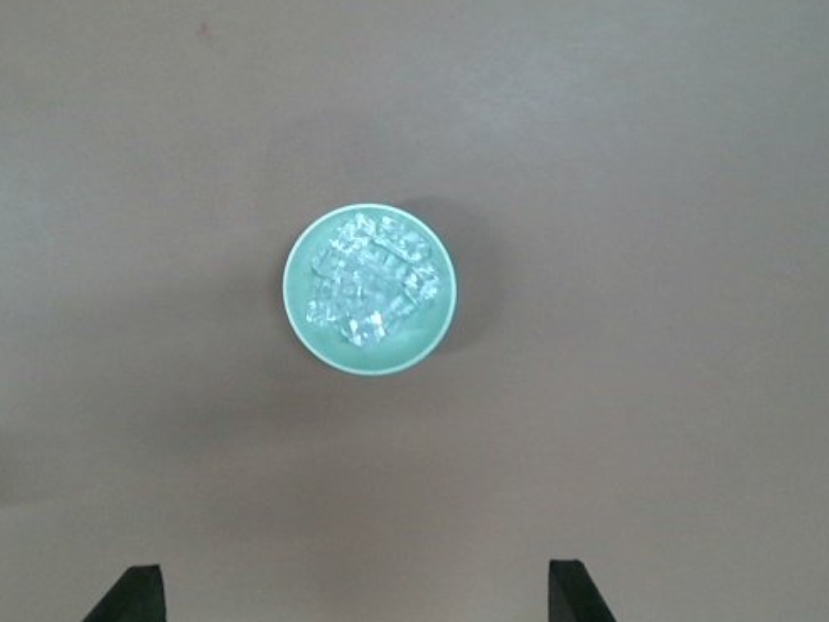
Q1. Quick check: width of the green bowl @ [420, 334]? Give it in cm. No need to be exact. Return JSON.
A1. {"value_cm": 13}

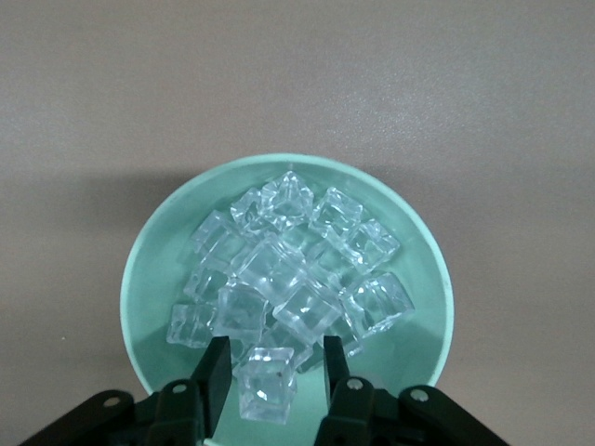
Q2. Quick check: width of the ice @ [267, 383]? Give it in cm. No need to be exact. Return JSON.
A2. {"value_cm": 3}

